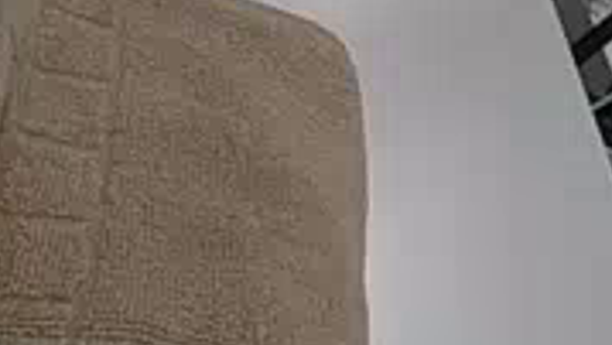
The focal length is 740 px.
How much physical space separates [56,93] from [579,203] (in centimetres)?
33.4

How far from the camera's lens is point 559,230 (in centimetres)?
43.7

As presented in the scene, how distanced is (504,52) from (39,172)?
0.39 meters

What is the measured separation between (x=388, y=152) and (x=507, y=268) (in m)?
0.08

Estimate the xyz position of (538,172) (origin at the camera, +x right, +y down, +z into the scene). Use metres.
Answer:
(0.135, -0.001, 0.461)

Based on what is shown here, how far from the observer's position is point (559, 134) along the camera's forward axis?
0.50 meters

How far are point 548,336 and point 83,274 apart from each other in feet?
0.80

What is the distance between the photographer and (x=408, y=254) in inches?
13.69

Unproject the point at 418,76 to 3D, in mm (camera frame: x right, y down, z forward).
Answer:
(64, -57, 446)

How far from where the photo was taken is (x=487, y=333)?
350 mm

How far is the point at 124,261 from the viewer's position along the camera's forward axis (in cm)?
22.9

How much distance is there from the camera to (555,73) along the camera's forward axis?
1.834 feet

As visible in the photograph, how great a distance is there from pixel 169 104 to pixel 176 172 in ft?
0.10

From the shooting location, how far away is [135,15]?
0.28 metres

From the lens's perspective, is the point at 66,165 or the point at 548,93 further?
the point at 548,93

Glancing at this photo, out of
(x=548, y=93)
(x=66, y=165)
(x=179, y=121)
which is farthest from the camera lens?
(x=548, y=93)

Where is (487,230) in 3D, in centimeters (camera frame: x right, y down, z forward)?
(9.0, 2.9, 39.5)

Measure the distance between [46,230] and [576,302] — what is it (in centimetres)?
28.9

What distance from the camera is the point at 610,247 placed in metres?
0.46

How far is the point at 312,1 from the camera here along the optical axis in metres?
0.42

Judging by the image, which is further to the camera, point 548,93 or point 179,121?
point 548,93

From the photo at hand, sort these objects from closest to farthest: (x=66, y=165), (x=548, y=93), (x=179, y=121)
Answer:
(x=66, y=165), (x=179, y=121), (x=548, y=93)
